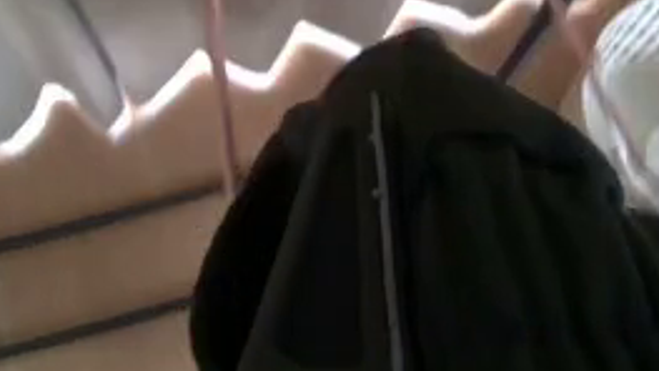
Report the depth value at the spot at pixel (306, 66).
(A) 7.0 feet (B) 4.6 feet
=> B
how far away is the spot at pixel (96, 339) from the camera in this shot
(A) 2.0 feet (B) 4.2 feet
=> B
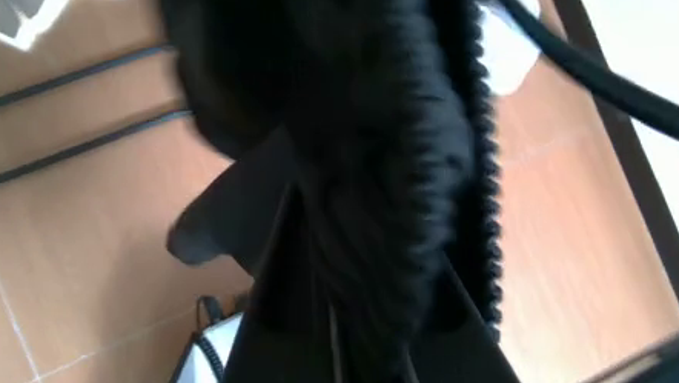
Report the depth value at the spot at pixel (624, 205).
(A) 3.4 feet (B) 7.6 feet (C) 5.1 feet
=> C
how far away is the spot at pixel (604, 266) from the camera in this shot
(A) 4.9 feet (B) 2.3 feet
=> A
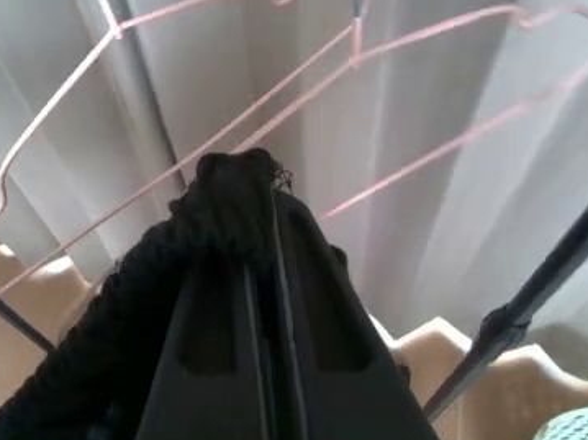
Report the depth value at the spot at pixel (33, 202).
(A) 1.4 feet (B) 2.2 feet (C) 3.5 feet (D) 0.9 feet
=> C
how far away is the spot at pixel (518, 247) from the camera in this shot
(A) 4.6 feet (B) 3.0 feet (C) 1.9 feet
=> B
